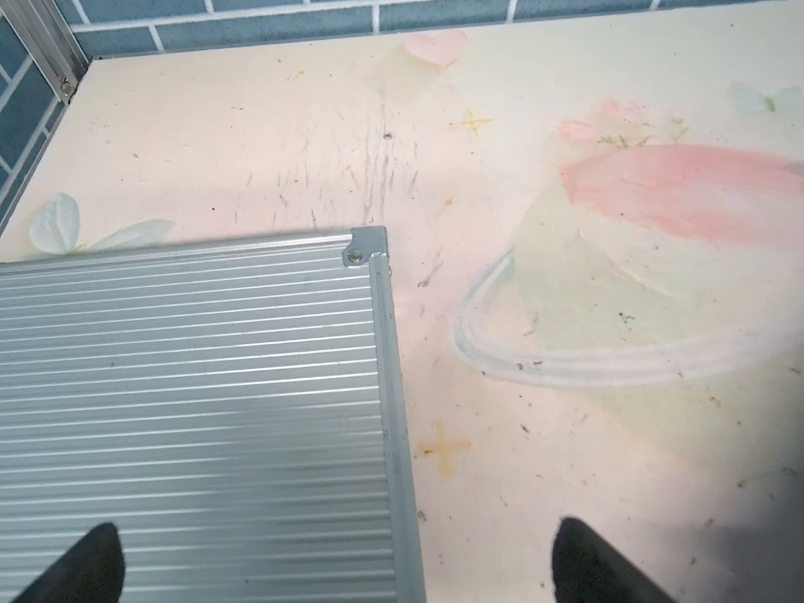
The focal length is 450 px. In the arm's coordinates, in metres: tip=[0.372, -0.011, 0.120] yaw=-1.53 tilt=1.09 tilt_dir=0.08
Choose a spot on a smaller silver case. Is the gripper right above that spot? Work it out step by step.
Smaller silver case: pixel (140, 412)
Spot straight below the gripper: (364, 549)
Gap right in the picture ≈ -0.108 m
Gap up in the picture ≈ 0.055 m
Picture right, in the arm's axes = (cos(yaw), sin(yaw)) = (cos(-1.53), sin(-1.53)) = (0.041, -0.999)
Picture up, in the arm's axes = (-sin(yaw), cos(yaw)) = (0.999, 0.041)
Move = gap right × picture right + gap up × picture up = -0.108 × (0.041, -0.999) + 0.055 × (0.999, 0.041) = (0.051, 0.110) m
Goal = tip + move = (0.372, -0.011) + (0.051, 0.110) = (0.423, 0.099) m
Distance to move = √(0.051² + 0.110²) = 0.121 m
Lined up (within 0.02 m)? 0.121 ≥ 0.02, so no
